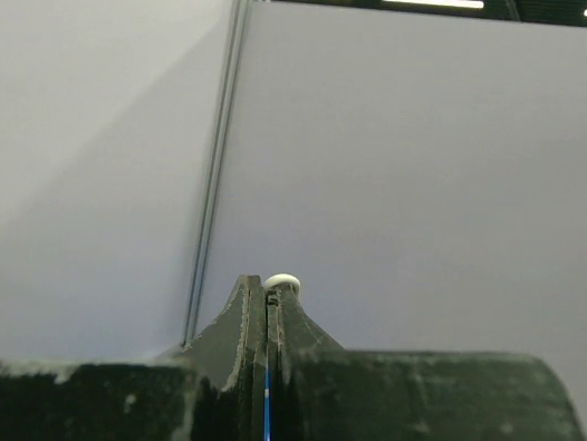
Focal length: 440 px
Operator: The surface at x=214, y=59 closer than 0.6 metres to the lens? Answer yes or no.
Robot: no
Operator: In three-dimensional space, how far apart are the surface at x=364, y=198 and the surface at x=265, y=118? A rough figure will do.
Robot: Best guess: 0.31 metres.
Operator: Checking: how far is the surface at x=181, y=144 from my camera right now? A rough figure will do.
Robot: It's roughly 1.02 metres from the lens.
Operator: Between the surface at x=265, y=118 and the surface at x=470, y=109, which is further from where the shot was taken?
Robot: The surface at x=265, y=118, it's more distant.
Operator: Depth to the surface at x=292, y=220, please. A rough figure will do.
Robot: 1.04 metres, roughly.
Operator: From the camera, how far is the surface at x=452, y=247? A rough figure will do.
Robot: I'd estimate 0.86 metres.
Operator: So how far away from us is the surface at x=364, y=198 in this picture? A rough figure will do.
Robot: About 0.94 metres from the camera.
